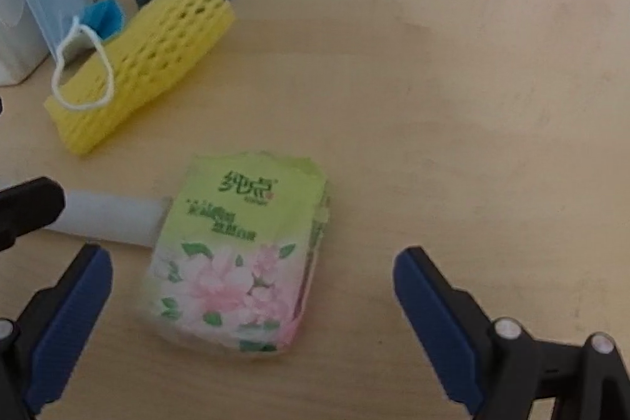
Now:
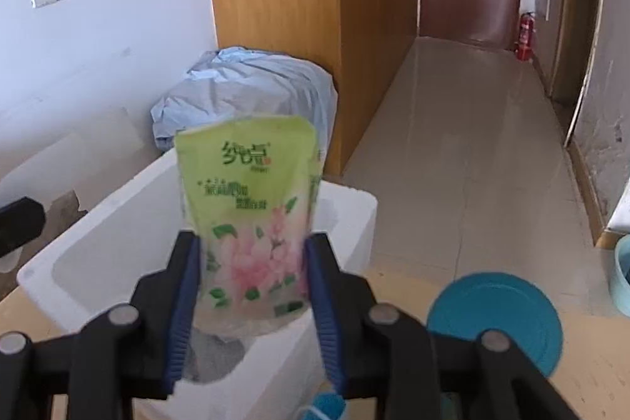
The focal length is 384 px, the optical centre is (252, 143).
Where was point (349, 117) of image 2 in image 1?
out of view
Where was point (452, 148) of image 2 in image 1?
out of view
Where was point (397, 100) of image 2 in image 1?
out of view
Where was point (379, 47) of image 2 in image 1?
out of view
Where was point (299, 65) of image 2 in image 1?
out of view
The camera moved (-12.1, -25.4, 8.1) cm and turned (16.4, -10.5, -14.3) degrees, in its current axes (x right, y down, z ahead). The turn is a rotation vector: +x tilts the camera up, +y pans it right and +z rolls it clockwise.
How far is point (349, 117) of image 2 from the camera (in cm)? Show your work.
Match in image 1: out of view, so can't triangulate
Depth ≈ 168.2 cm
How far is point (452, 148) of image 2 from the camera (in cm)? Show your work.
Match in image 1: out of view, so can't triangulate
Depth ≈ 178.5 cm
